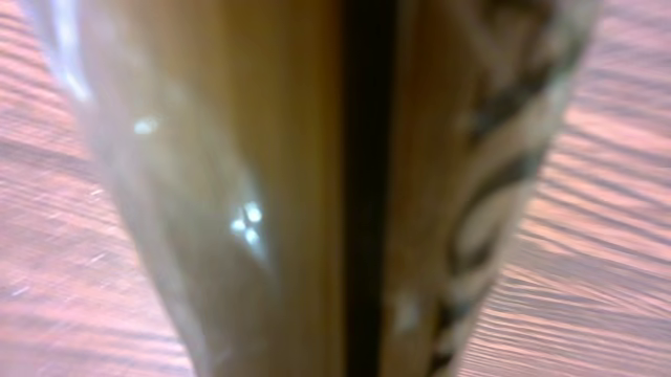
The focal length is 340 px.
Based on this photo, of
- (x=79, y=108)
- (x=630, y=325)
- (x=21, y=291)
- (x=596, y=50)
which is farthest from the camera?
(x=21, y=291)

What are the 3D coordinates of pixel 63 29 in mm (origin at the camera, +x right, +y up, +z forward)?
(-91, 53, 114)

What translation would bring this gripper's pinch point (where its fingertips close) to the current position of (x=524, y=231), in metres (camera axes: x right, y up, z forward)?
(0.076, 0.017, 0.038)

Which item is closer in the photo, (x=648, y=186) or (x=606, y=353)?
(x=648, y=186)

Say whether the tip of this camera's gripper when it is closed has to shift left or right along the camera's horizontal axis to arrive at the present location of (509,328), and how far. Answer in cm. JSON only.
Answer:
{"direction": "right", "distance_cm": 8.2}

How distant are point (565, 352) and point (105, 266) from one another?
22.6 cm

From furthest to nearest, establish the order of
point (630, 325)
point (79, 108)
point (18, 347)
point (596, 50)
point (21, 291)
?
point (18, 347)
point (21, 291)
point (630, 325)
point (79, 108)
point (596, 50)

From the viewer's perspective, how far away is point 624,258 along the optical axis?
133 millimetres

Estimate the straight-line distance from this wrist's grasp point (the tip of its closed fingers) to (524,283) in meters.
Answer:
0.096

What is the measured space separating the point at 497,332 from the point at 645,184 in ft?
0.282

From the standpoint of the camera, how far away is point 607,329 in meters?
0.150

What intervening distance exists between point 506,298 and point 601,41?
0.105 metres

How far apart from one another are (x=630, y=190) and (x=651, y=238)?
0.024 m

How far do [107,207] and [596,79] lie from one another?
0.619ft

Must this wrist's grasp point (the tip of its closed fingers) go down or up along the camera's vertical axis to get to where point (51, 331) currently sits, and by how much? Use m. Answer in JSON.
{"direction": "down", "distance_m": 0.049}

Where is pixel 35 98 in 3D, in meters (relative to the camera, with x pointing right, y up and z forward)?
(-0.115, 0.034, 0.130)

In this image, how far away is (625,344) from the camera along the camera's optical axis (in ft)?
0.499

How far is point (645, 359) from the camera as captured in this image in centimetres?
15.4

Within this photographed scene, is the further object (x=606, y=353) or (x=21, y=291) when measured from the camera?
(x=21, y=291)

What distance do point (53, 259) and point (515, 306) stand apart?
0.223m

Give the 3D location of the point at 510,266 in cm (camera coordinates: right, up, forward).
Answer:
(7.4, -3.3, 14.1)

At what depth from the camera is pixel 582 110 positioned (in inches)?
4.38

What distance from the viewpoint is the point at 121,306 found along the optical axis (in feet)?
0.587

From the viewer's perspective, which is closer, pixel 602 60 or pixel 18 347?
pixel 602 60

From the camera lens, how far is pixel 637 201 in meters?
0.123

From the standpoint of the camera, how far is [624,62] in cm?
10.4

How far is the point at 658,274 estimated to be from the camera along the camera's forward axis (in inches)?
5.30
